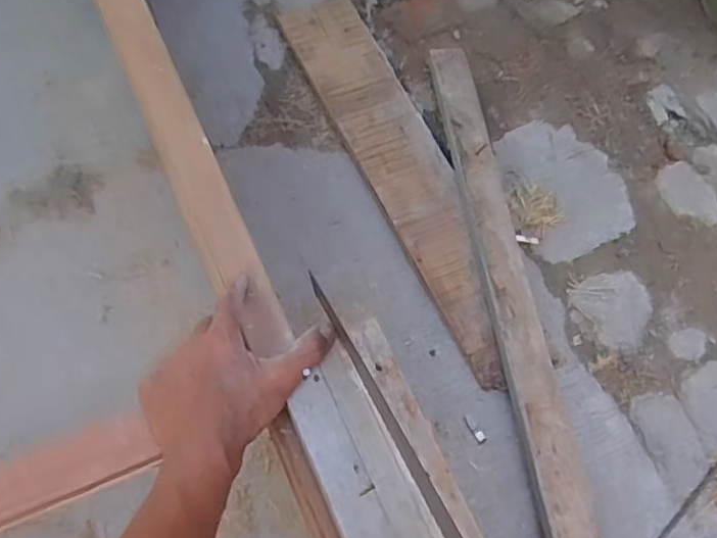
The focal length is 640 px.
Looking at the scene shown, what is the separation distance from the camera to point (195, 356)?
1.652 feet

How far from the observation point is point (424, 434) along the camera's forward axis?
19.57 inches

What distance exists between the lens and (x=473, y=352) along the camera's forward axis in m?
0.784

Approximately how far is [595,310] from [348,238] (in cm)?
35.3

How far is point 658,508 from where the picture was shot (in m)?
0.699

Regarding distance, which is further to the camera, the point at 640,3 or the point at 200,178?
the point at 640,3

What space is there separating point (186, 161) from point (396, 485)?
14.85 inches

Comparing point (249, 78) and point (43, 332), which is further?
point (249, 78)

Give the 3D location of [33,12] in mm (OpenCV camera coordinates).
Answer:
(-483, -381, 1021)

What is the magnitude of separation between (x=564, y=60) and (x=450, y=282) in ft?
1.475

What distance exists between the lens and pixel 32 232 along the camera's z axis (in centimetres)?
89.4

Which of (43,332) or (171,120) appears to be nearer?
(171,120)

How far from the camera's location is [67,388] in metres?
0.812

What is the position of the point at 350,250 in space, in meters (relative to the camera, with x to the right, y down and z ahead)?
(-0.009, -0.025, 0.896)

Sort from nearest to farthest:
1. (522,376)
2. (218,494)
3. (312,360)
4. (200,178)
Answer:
(218,494) < (312,360) < (200,178) < (522,376)

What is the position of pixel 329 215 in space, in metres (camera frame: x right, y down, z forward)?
(-0.040, -0.075, 0.924)

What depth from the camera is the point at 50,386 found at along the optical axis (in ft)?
2.657

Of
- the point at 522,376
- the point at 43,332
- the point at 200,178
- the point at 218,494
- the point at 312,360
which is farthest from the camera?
the point at 43,332

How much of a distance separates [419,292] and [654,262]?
13.11 inches

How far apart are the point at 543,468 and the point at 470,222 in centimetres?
33.4

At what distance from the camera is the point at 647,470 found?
0.723 metres

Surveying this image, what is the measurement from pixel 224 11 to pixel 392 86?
0.316 meters

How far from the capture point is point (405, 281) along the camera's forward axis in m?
0.846
